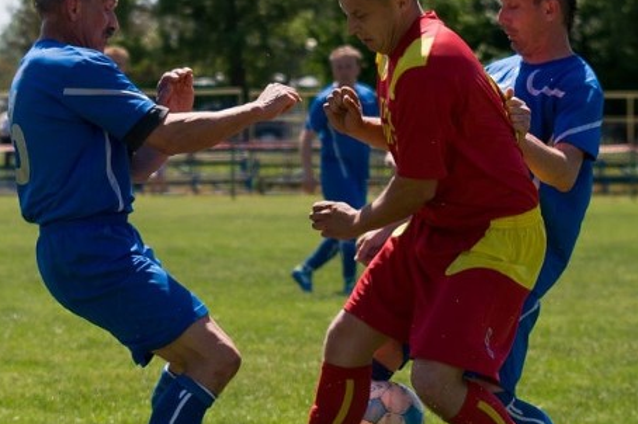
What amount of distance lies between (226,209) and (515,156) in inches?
926

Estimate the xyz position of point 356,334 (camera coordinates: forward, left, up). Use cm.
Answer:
(511, -13, -42)

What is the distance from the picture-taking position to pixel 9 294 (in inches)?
513

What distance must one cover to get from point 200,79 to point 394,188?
1849 inches

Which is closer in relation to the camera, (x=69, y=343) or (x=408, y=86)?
(x=408, y=86)

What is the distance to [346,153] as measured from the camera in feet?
43.9

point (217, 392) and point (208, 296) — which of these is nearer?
point (217, 392)

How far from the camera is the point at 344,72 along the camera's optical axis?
41.1 ft

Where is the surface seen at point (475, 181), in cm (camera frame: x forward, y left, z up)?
(488, -51, 10)

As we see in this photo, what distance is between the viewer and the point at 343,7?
4.93m

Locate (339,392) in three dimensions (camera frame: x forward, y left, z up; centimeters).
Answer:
(514, -7, -63)

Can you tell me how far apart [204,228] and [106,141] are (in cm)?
1781

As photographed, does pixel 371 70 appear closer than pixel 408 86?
No

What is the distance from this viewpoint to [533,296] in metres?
5.38

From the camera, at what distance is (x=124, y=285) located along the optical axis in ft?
16.0

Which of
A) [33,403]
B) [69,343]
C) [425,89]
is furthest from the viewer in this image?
[69,343]

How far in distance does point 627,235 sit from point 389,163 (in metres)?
16.0

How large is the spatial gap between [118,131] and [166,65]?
5215cm

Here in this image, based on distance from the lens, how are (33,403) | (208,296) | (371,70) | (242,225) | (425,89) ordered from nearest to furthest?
(425,89)
(33,403)
(208,296)
(242,225)
(371,70)

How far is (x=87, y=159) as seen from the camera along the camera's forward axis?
4.86m

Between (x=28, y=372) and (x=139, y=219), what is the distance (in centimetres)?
1618

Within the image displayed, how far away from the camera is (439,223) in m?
4.97

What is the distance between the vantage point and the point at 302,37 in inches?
2251
